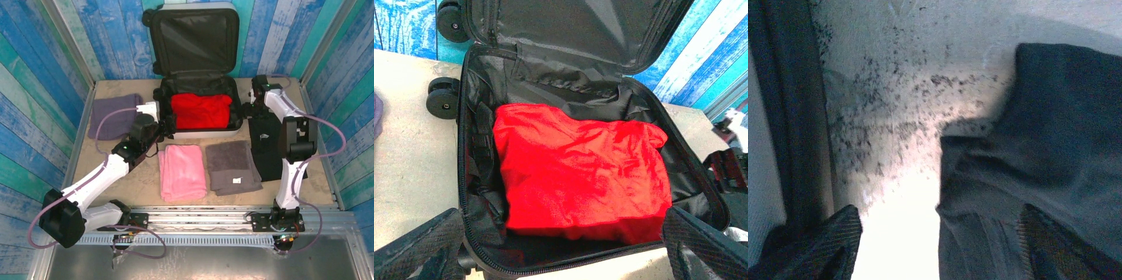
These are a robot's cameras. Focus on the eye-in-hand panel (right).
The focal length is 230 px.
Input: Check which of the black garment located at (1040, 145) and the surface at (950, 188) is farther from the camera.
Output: The surface at (950, 188)
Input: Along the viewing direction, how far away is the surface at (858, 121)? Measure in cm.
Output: About 14 cm
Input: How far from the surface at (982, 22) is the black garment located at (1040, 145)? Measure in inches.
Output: About 3 in
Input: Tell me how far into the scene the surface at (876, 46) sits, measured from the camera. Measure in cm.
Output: About 13 cm
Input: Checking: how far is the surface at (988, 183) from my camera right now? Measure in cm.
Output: About 13 cm
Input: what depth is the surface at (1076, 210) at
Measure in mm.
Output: About 127 mm
